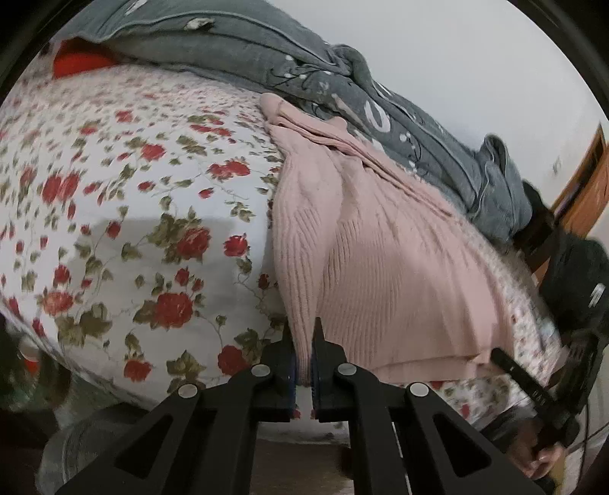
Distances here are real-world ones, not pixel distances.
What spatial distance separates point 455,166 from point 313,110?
0.442m

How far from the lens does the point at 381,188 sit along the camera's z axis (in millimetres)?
258

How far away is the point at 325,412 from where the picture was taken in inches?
2.61

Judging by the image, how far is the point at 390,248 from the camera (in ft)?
0.578

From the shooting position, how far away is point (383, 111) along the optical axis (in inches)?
19.12

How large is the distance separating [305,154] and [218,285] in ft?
0.541

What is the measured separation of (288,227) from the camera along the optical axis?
0.449 ft

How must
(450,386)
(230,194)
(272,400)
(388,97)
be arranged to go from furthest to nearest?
(388,97)
(450,386)
(230,194)
(272,400)

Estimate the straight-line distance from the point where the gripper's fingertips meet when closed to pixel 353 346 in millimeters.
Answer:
37

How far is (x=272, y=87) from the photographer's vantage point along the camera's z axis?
0.457 m

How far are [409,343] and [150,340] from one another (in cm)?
17.2

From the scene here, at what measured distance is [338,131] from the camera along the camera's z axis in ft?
1.001

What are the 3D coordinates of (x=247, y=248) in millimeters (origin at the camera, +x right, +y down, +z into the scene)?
(-31, -10, 133)

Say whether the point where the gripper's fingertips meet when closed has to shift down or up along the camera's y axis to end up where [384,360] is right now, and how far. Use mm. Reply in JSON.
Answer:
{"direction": "down", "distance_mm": 31}

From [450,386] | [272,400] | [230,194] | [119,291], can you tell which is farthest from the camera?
[450,386]

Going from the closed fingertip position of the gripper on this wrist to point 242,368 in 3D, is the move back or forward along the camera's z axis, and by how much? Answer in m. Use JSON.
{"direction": "back", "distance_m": 0.019}

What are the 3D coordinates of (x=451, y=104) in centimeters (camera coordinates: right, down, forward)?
(63.0, -67.6, 66.0)

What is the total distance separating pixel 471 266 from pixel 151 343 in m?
0.341

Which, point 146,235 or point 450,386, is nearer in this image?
point 146,235

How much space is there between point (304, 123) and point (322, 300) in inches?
9.63

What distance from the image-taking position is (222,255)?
0.127 m

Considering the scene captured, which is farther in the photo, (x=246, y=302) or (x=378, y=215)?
(x=378, y=215)

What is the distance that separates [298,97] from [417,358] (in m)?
0.609

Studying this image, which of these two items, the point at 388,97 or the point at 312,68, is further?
the point at 388,97

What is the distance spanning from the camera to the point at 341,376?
7.5 cm

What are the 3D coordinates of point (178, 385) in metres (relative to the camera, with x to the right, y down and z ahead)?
(-0.061, 0.060, 0.093)

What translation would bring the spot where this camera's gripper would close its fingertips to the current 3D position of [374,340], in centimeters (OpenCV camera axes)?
(4.9, 1.5, 1.4)
